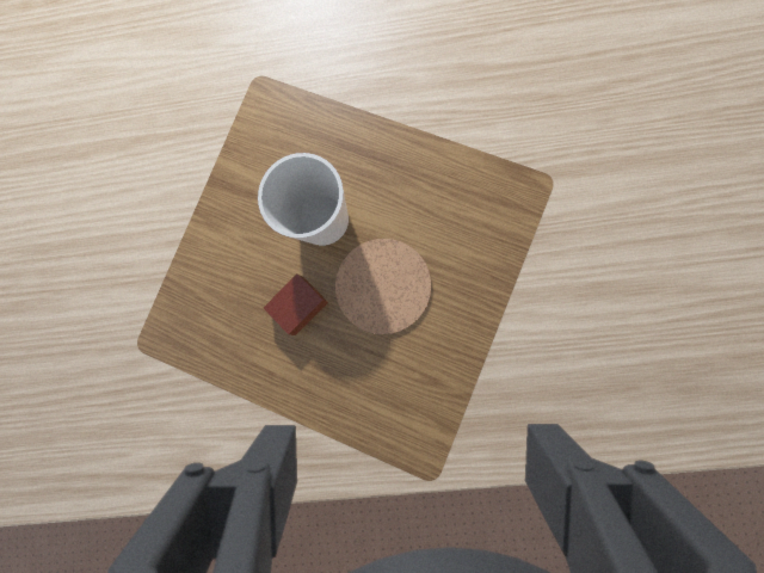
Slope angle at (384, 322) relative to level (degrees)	0°
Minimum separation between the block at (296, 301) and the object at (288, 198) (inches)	1.2 inches
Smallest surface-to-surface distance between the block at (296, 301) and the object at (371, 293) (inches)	0.4 inches
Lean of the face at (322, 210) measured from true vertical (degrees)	90°
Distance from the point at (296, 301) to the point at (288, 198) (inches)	3.6 inches
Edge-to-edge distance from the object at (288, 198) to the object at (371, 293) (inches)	0.7 inches
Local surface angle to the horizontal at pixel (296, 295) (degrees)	0°
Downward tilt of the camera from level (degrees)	80°
